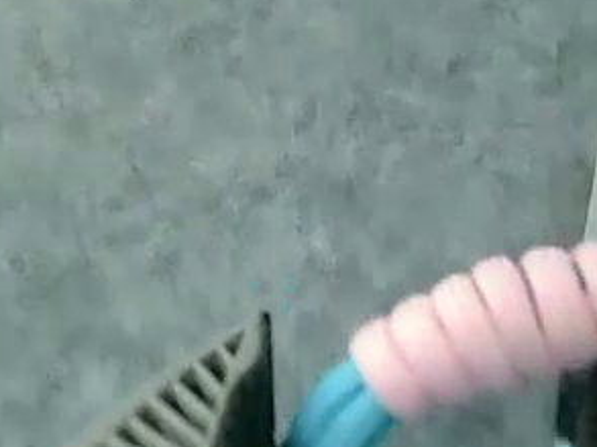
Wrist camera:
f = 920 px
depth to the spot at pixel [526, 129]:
24.7 cm
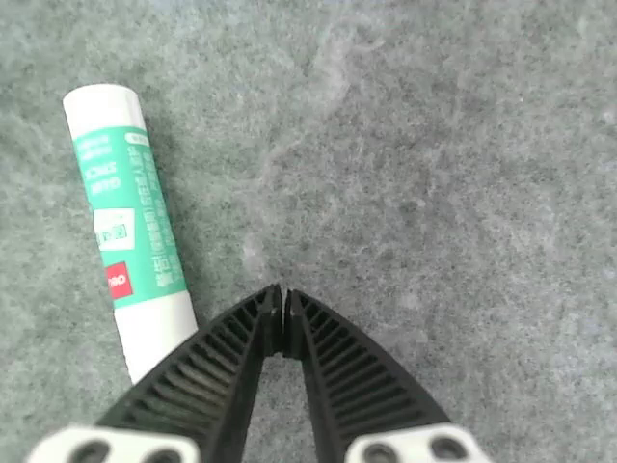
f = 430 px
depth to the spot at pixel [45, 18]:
13.4 cm
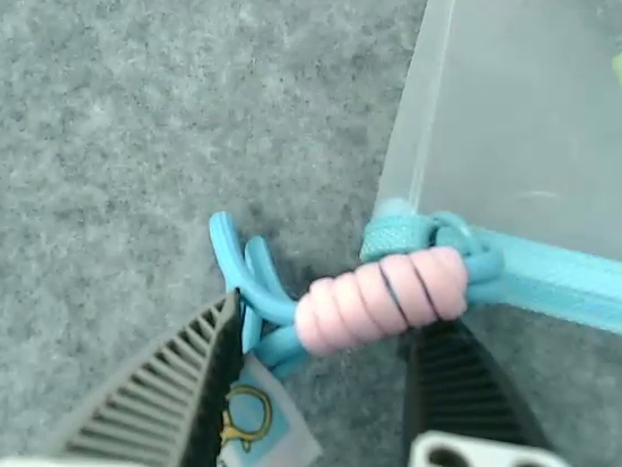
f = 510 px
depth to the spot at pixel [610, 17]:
18.1 cm
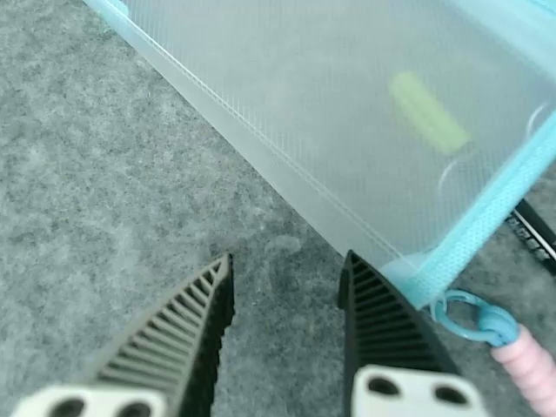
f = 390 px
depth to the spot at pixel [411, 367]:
8.0 cm
